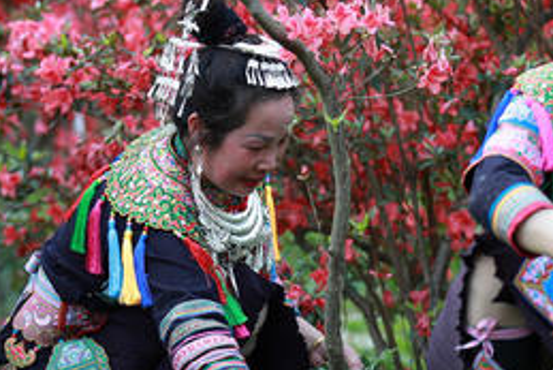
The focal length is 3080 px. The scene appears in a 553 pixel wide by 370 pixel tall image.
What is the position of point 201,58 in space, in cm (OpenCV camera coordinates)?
(-19, -31, 763)

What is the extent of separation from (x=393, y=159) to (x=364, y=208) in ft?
0.93

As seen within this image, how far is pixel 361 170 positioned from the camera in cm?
956

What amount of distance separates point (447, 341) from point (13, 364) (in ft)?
4.56

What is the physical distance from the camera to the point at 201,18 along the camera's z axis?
25.2 ft

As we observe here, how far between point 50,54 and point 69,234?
58.0 inches

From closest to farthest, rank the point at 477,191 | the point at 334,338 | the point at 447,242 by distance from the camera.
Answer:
1. the point at 477,191
2. the point at 334,338
3. the point at 447,242

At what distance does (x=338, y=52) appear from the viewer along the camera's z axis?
7.84 metres

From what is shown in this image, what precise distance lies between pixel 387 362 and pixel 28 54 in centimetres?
143

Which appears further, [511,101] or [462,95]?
[462,95]

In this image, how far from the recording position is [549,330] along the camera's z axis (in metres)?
6.64

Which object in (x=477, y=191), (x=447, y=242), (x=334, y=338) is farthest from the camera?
(x=447, y=242)

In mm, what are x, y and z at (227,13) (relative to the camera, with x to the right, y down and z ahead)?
(-122, -426, 7678)

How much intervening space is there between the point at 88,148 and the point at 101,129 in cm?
82

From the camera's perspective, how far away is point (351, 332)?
526 inches

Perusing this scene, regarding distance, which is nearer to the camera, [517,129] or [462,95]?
[517,129]

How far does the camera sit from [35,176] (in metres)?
10.3

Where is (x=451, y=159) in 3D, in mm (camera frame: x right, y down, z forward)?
(525, -77, 9279)

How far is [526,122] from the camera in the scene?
22.1ft

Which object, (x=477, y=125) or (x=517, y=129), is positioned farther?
(x=477, y=125)

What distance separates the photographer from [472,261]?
7.08 meters

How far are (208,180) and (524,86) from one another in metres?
1.15

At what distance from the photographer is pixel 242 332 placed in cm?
770
